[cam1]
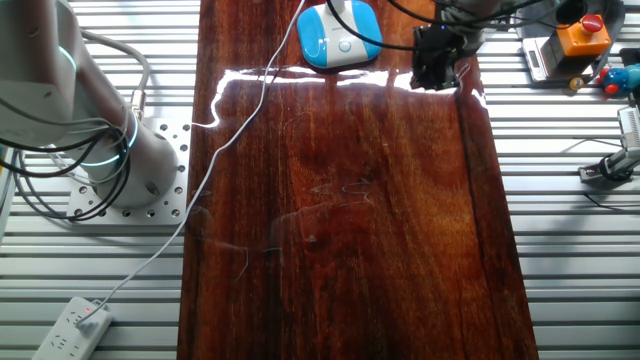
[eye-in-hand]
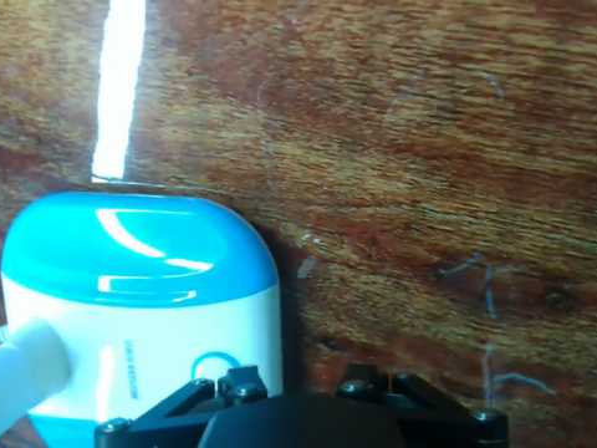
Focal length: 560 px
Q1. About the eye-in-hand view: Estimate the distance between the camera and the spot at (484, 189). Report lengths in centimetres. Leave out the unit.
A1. 26.3

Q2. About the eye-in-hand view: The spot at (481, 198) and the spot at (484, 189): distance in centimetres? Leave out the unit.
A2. 0.4

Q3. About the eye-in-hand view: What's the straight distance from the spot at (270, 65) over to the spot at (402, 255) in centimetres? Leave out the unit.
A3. 11.4

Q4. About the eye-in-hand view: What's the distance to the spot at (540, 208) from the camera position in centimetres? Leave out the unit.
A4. 25.9

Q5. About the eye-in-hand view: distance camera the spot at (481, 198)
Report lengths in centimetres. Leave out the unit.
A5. 26.4

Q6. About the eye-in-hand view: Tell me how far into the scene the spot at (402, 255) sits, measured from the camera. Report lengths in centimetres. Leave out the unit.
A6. 28.1

